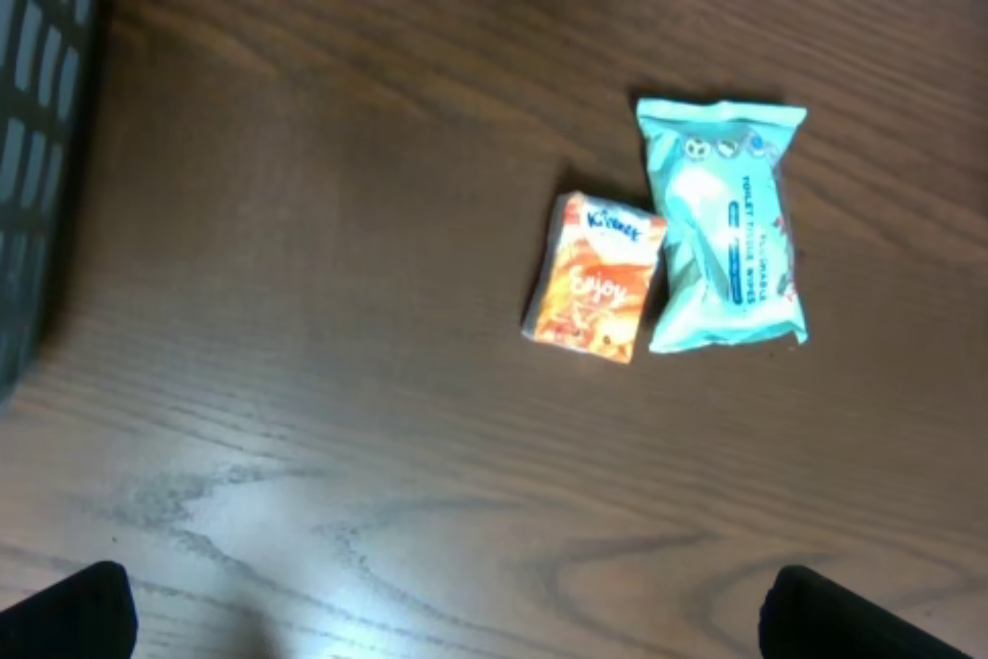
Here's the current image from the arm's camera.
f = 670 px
### Which way to the teal packet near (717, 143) from the tool tip, left or right?
right

### 40 cm forward along the gripper axis — would that still leave it short of the teal packet? Write 1 for yes and 0 for no.
0

